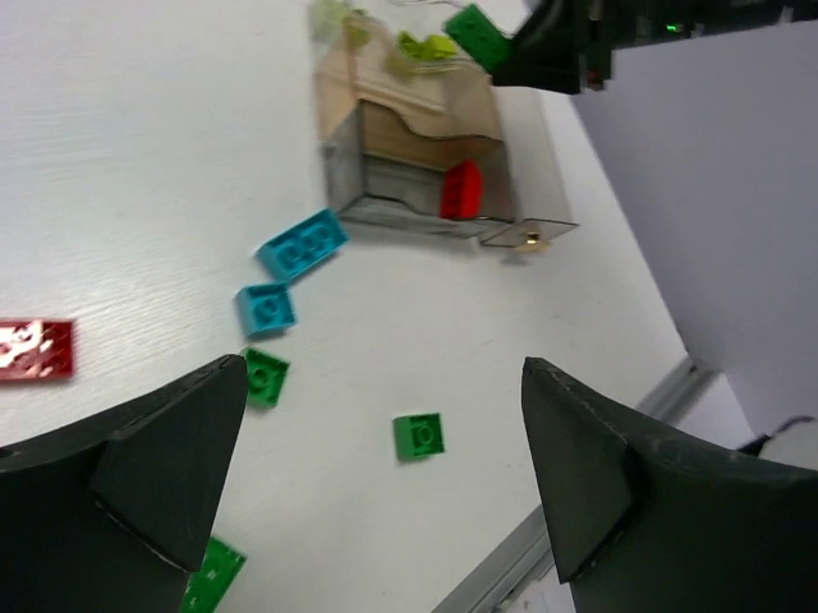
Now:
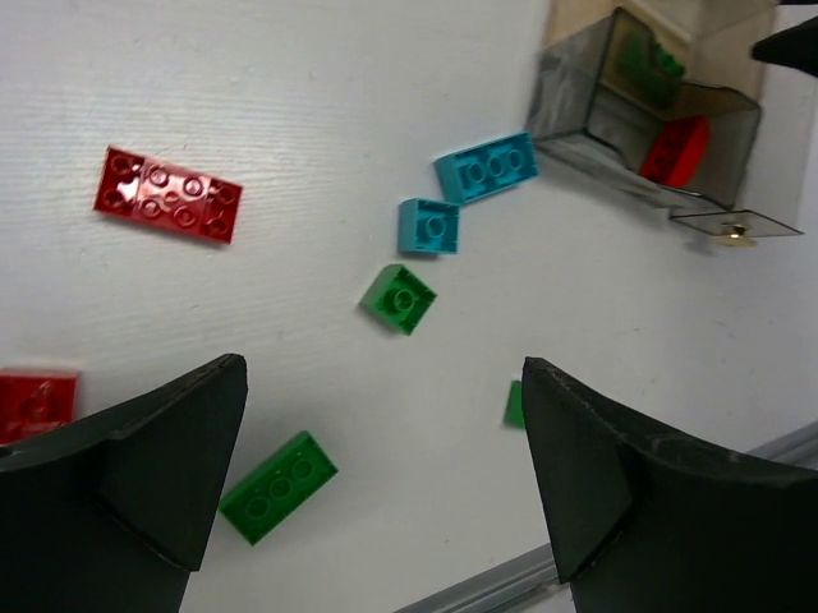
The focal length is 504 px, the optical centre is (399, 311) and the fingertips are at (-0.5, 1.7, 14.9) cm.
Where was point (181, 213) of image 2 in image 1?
[15, 361]
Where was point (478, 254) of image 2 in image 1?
[323, 319]
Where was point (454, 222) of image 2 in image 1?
[285, 297]
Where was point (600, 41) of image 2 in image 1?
[354, 125]
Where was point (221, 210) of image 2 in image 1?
[60, 348]
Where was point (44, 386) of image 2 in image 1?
out of view
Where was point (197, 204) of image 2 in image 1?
[30, 349]
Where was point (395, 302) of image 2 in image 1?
[253, 381]
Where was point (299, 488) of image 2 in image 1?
[211, 589]
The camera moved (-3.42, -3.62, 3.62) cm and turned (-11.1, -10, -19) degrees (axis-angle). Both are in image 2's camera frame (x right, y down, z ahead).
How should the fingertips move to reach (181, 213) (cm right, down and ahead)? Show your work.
Same point in image 1: (15, 361)
Lens distortion: small
Corrected for the turn = (15, 361) rotated by (11.1, 10, 19) degrees = (151, 161)
Shift in y = 161 - 213 = -52 px
Pixels from centre = 161 - 311 = -150 px
Depth = (focal length * move down - pixels from centre * move ahead) / shift = (504 * (-3.62) - (-150) * 3.62) / (-52) = (-1824.48 - (-543)) / (-52) = -1281.48 / (-52) = 24.6 cm
Right of the camera = (x - centre x) * depth / focal length = (181 - 399) * 24.6 / 504 = -10.6 cm
Down from the camera = (y - centre y) * depth / focal length = (213 - 311) * 24.6 / 504 = -4.8 cm
Offset = (right, down, depth) - fingertips = (-10.6, -4.8, 24.6) - (-0.5, 1.7, 14.9) = (-10.1, -6.5, 9.7) cm
Between the fingers? no
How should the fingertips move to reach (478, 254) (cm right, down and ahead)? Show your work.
Same point in image 1: (323, 319)
Lens distortion: small
Corrected for the turn = (323, 319) rotated by (11.1, 10, 19) degrees = (427, 211)
Shift in x = 427 - 478 = -51 px
Pixels from centre = 427 - 399 = 28 px
Depth = (focal length * move right - pixels from centre * move ahead) / shift = (504 * (-3.42) - 28 * 3.62) / (-51) = (-1723.68 - 101.36) / (-51) = -1825.04 / (-51) = 35.8 cm
Right of the camera = (x - centre x) * depth / focal length = (478 - 399) * 35.8 / 504 = 5.6 cm
Down from the camera = (y - centre y) * depth / focal length = (254 - 311) * 35.8 / 504 = -4.0 cm
Offset = (right, down, depth) - fingertips = (5.6, -4.0, 35.8) - (-0.5, 1.7, 14.9) = (6.1, -5.7, 20.9) cm
Between the fingers? no
